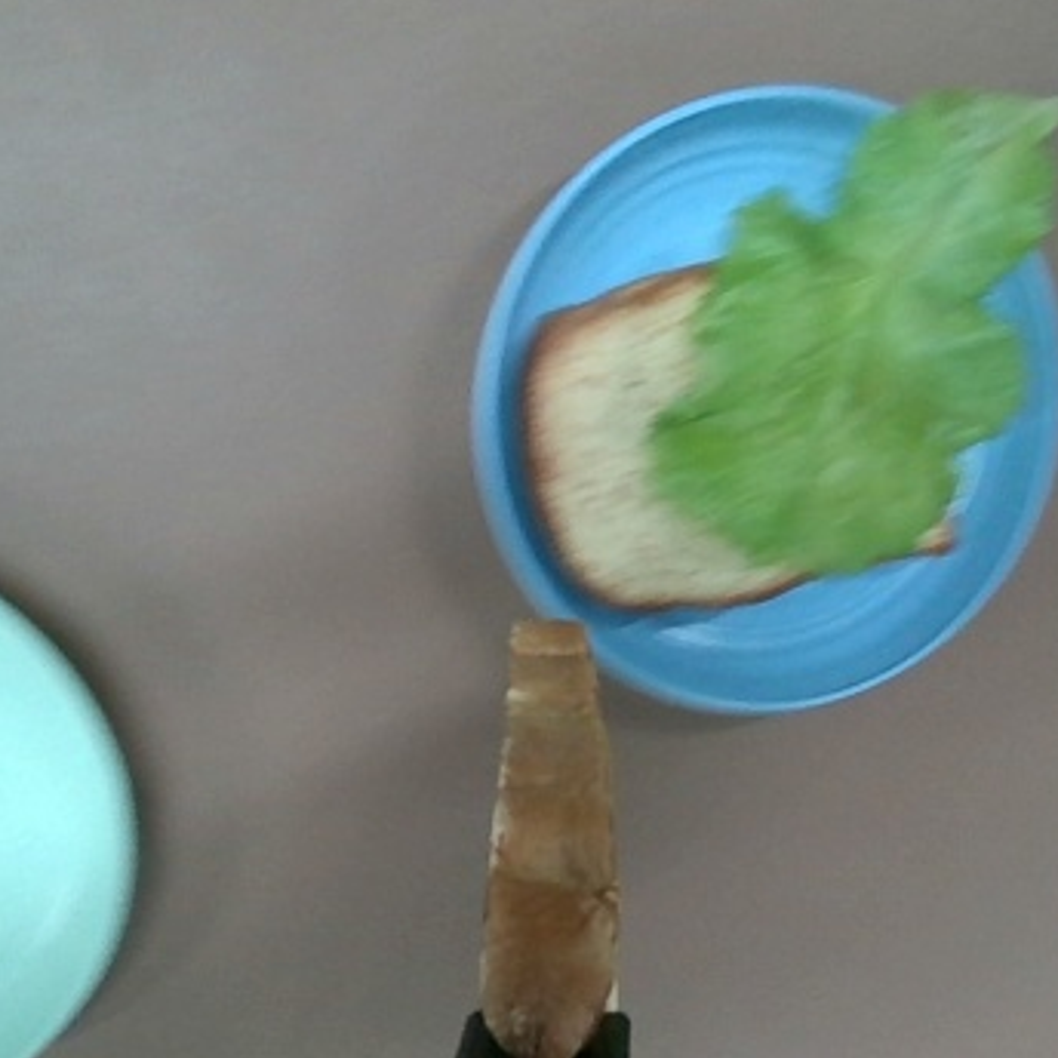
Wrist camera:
Copying the photo's arrangement of the top bread slice @ 613,358 and the lettuce leaf @ 859,364 onto a shelf, which side would the top bread slice @ 613,358 occupy, right or left?

Left

If a line-scan sensor read this frame column by column starting from the left edge, which would it capture first, the top bread slice @ 613,358 or the lettuce leaf @ 859,364?

The top bread slice

